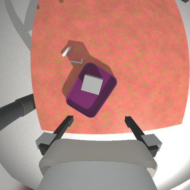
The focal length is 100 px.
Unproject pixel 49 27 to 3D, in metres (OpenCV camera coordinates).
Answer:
(-0.188, -0.274, 0.293)

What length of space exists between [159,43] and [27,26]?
1.462 m

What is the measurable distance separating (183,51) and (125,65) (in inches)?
12.26

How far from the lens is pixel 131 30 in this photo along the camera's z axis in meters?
0.279

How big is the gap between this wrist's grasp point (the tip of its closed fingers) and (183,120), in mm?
1566

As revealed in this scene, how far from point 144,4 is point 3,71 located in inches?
70.50

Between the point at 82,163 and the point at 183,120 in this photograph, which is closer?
the point at 82,163

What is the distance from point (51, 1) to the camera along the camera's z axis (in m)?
0.258

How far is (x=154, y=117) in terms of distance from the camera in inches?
13.62

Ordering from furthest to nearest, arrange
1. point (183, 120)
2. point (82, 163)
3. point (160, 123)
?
point (183, 120) > point (160, 123) > point (82, 163)

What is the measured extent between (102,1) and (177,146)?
2.094m

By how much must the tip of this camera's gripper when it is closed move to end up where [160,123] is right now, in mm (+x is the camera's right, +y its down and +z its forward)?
(289, 90, 192)

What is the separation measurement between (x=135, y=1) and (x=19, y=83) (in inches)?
55.89

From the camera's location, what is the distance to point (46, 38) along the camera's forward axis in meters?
0.305

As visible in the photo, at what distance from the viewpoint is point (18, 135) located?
1.227 meters

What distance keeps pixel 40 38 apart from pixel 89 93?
1.010ft

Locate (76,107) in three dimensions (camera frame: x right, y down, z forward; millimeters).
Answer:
(-69, 47, 355)

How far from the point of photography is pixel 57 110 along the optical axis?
36.9cm

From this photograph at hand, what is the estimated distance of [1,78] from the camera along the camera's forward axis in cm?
101.4

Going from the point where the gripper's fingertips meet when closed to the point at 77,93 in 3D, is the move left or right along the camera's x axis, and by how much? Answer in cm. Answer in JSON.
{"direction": "left", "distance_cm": 7.0}

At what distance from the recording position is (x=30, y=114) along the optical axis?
108.8 centimetres

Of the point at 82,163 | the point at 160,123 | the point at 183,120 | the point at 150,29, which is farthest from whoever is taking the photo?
the point at 183,120

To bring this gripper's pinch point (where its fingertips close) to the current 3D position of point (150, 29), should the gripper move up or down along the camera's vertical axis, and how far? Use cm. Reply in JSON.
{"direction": "up", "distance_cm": 29.4}

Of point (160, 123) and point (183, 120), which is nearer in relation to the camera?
point (160, 123)

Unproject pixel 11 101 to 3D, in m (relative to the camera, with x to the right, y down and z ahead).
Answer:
(-1.275, 0.099, 1.080)

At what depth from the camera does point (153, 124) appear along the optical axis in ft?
1.160

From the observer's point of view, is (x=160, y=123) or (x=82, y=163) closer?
(x=82, y=163)
